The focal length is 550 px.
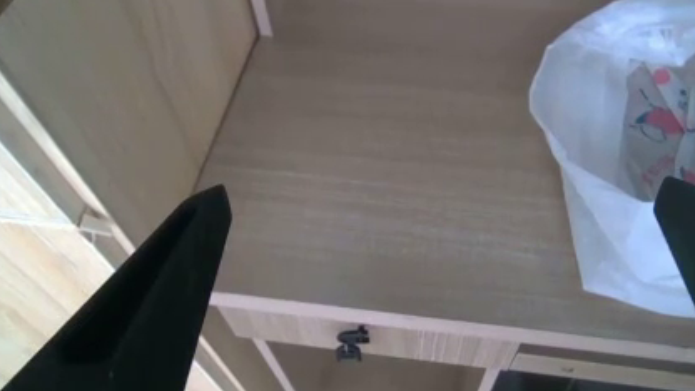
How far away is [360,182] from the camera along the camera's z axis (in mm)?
503

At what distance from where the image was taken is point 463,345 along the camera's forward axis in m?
0.473

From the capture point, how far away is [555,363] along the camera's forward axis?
0.503 metres

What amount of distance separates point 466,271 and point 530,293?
0.173ft

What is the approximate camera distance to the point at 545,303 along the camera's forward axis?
1.378ft

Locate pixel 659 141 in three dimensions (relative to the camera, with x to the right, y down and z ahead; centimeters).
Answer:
(29.9, -5.2, 51.2)

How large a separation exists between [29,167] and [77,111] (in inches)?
1.74

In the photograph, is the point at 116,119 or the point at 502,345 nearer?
the point at 116,119

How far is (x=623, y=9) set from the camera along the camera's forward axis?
0.534 meters

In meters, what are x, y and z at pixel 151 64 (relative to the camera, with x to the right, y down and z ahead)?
(-0.143, -0.095, 0.420)

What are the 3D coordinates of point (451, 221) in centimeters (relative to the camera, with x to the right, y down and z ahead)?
(9.1, 2.3, 47.3)

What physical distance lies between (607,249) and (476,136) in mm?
176

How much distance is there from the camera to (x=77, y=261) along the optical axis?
40.5cm

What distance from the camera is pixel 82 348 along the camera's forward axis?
0.085 metres

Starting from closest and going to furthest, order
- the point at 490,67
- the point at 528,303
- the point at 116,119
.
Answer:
1. the point at 116,119
2. the point at 528,303
3. the point at 490,67

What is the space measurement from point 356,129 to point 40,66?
29.0 cm

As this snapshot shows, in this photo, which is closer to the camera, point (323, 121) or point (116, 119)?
point (116, 119)

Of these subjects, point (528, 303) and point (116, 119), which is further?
point (528, 303)

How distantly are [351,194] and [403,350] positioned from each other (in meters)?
0.152

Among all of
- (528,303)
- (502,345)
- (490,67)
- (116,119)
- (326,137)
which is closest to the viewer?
(116,119)

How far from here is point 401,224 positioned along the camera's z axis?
18.65 inches

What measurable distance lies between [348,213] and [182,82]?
17.4 cm

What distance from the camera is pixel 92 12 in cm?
34.9
